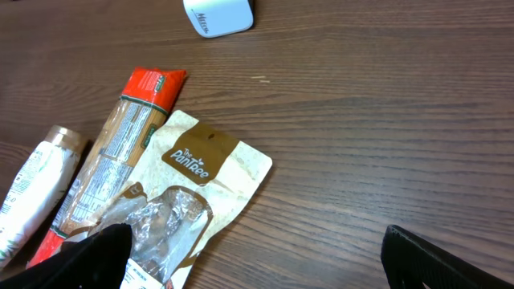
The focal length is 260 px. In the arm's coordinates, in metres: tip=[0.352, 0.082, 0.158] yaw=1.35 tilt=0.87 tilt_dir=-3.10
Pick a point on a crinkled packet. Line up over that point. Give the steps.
Crinkled packet: pixel (201, 171)
Spot straight below the gripper: (308, 247)
Offset right in the picture ≈ -0.104 m
Offset up in the picture ≈ 0.075 m
Picture right, in the arm's axes = (cos(yaw), sin(yaw)) = (cos(1.35), sin(1.35)) = (0.219, 0.976)
Picture up, in the arm's axes = (-sin(yaw), cos(yaw)) = (-0.976, 0.219)
Move = offset right · picture right + offset up · picture up = -0.104 · (0.219, 0.976) + 0.075 · (-0.976, 0.219) = (-0.096, -0.085) m
New position = tip + move = (0.352, 0.082) + (-0.096, -0.085) = (0.256, -0.003) m
Length of the move = √((-0.096)² + (-0.085)²) = 0.128 m
Lined up already (within 0.02 m)? 0.128 ≥ 0.02, so no
